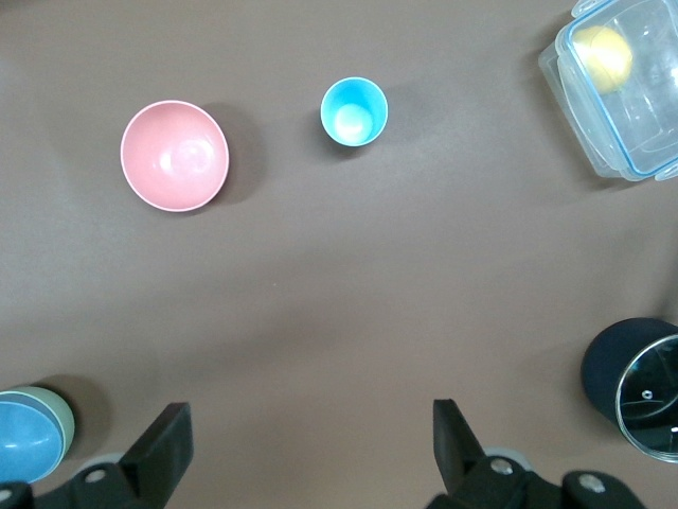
Question: For my lab report, what is the width of the blue bowl at [354, 108]?
Answer: Approximately 0.082 meters.

